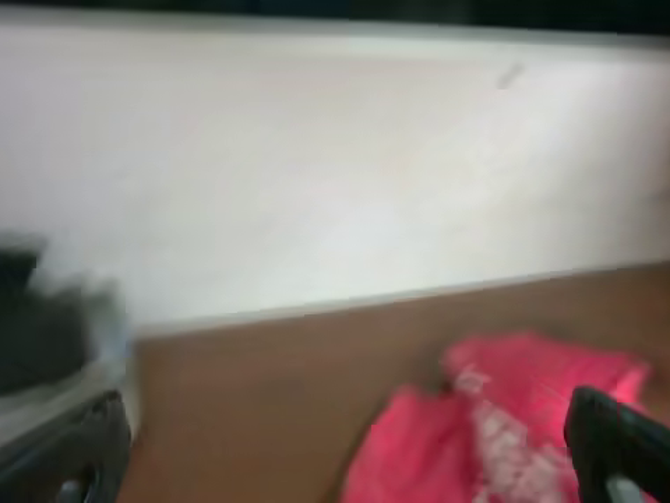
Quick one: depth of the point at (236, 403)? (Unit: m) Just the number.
0.451
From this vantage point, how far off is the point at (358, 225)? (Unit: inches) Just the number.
26.0
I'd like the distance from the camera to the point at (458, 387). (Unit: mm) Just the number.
462
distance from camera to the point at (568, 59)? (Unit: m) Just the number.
0.661
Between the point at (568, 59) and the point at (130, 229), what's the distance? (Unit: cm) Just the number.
66.6
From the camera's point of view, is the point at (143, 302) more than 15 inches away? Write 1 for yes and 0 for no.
1
